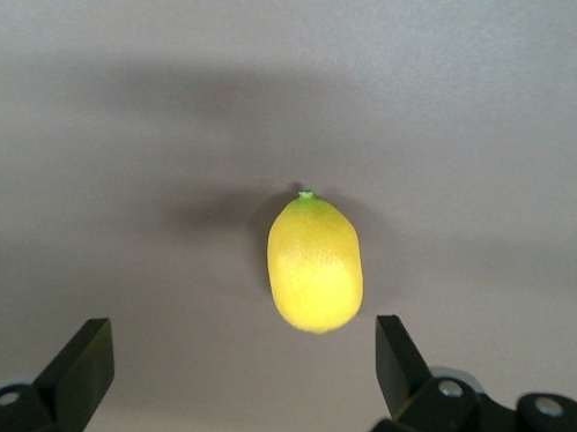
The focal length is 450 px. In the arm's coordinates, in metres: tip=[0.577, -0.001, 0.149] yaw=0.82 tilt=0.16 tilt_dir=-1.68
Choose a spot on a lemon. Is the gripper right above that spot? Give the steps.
Lemon: pixel (313, 260)
Going straight down, the gripper lands at: (278, 218)
Offset right in the image ≈ 0.023 m
Offset up in the image ≈ -0.018 m
Image right, in the arm's axes = (cos(yaw), sin(yaw)) = (cos(0.82), sin(0.82)) = (0.682, 0.731)
Image up, in the arm's axes = (-sin(yaw), cos(yaw)) = (-0.731, 0.682)
Move = offset right × image right + offset up × image up = 0.023 × (0.682, 0.731) + (-0.018) × (-0.731, 0.682) = (0.029, 0.005) m
New position = tip + move = (0.577, -0.001) + (0.029, 0.005) = (0.606, 0.004) m
Distance to move = √(0.029² + 0.005²) = 0.029 m
Lined up (within 0.02 m)? 0.029 ≥ 0.02, so no
